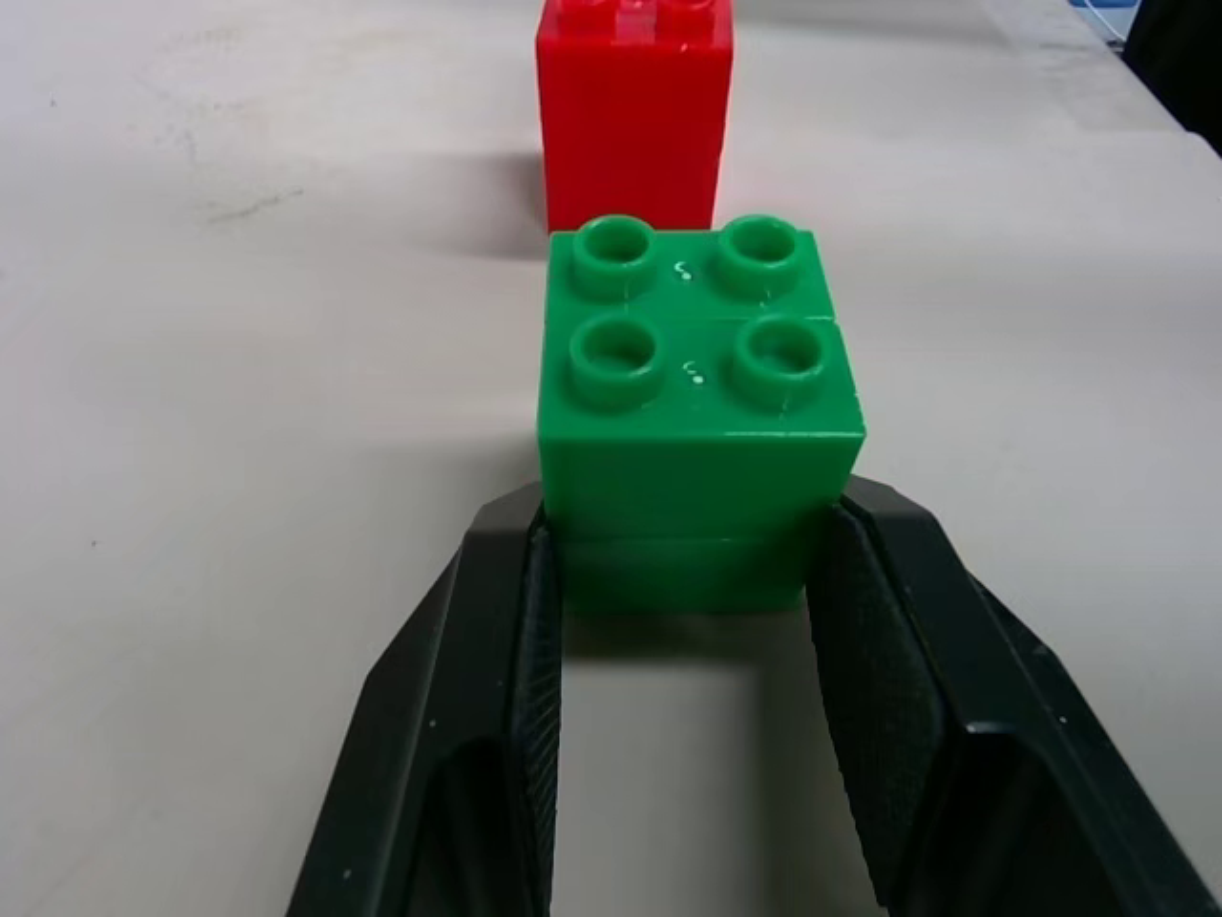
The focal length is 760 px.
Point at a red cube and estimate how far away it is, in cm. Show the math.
Position in the image: (634, 71)
Opposite edges: (541, 115), (724, 115)
Size in the image = 724 - 541 = 183 px
Actual size: about 3.1 cm
Distance from the camera = focal length * actual size / size in the image = 760 * 3.1 / 183 = 12.9 cm
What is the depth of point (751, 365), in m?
0.077
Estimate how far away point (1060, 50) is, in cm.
20.9
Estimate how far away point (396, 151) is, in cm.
17.6
